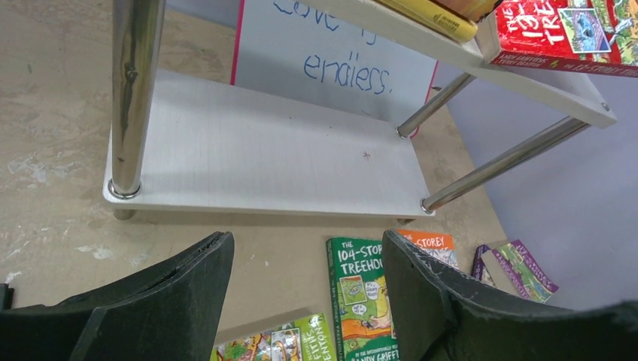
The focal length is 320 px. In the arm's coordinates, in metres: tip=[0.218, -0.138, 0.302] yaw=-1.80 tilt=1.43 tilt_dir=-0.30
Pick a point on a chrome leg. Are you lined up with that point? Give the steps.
Chrome leg: at (570, 125)
Spot straight below the gripper: (189, 331)
Offset right in the picture ≈ 0.330 m
Offset up in the picture ≈ 0.206 m
Picture right, in the arm's axes = (cos(yaw), sin(yaw)) = (cos(-1.80), sin(-1.80)) = (-0.227, -0.974)
Picture up, in the arm's axes = (-sin(yaw), cos(yaw)) = (0.974, -0.227)
Move = offset right × picture right + offset up × picture up = 0.330 × (-0.227, -0.974) + 0.206 × (0.974, -0.227) = (0.126, -0.368) m
Goal = tip + move = (0.218, -0.138) + (0.126, -0.368) = (0.344, -0.506) m
Distance to move = √(0.126² + (-0.368)²) = 0.389 m
Lined up (within 0.02 m)? 0.389 ≥ 0.02, so no
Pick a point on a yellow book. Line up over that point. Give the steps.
Yellow book: at (457, 30)
Spot straight below the gripper: (189, 331)
Offset right in the picture ≈ 0.071 m
Offset up in the picture ≈ 0.135 m
Picture right, in the arm's axes = (cos(yaw), sin(yaw)) = (cos(-1.80), sin(-1.80)) = (-0.227, -0.974)
Picture up, in the arm's axes = (-sin(yaw), cos(yaw)) = (0.974, -0.227)
Move = offset right × picture right + offset up × picture up = 0.071 × (-0.227, -0.974) + 0.135 × (0.974, -0.227) = (0.115, -0.100) m
Goal = tip + move = (0.218, -0.138) + (0.115, -0.100) = (0.333, -0.238) m
Distance to move = √(0.115² + (-0.100)²) = 0.152 m
Lined up before moving (within 0.02 m)? 0.152 ≥ 0.02, so no
